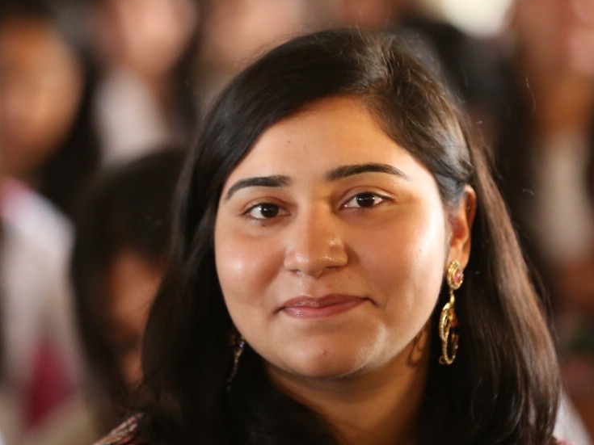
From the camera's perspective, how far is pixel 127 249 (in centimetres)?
357

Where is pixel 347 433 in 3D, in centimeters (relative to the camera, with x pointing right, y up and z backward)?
(6, -23, -256)

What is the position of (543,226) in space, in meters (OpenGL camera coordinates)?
(0.57, -0.01, -5.48)

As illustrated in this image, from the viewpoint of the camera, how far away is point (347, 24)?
2900 millimetres

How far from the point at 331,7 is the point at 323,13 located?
3.8 inches

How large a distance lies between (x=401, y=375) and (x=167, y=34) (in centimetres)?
510

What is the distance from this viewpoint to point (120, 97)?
7.23 m

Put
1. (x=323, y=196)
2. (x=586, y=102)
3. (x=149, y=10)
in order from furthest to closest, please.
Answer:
(x=149, y=10), (x=586, y=102), (x=323, y=196)

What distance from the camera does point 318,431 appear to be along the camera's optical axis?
98.1 inches

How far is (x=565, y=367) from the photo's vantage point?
4.35 meters

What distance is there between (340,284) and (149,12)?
527 cm

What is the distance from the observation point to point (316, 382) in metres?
2.52

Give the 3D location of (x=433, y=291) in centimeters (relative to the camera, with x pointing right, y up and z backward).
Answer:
(14, -7, -247)

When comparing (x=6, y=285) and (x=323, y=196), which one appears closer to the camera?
(x=323, y=196)

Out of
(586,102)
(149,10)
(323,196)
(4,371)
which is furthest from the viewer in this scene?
(149,10)

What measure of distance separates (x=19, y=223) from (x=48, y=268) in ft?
0.68

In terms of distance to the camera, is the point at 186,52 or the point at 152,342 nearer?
the point at 152,342

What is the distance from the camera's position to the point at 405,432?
2.64m

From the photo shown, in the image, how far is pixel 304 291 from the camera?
234 cm

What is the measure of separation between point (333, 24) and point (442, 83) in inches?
10.6

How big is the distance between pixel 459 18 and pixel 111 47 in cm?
318

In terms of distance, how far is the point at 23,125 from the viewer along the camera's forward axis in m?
6.03

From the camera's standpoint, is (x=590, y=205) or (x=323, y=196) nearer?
(x=323, y=196)
